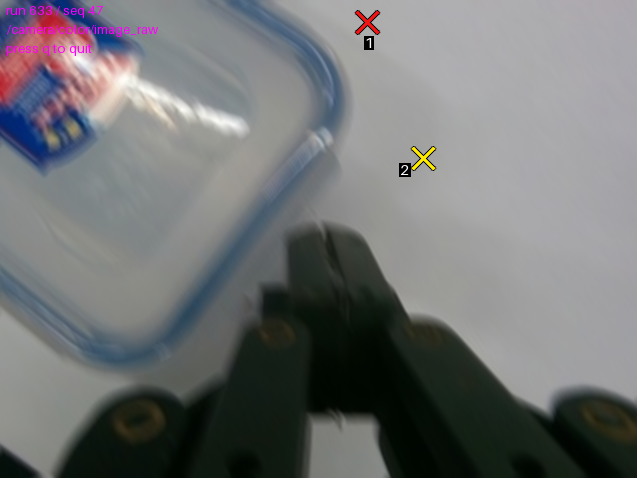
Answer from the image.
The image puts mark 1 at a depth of 17.0 centimeters.
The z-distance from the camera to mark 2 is 16.5 centimeters.
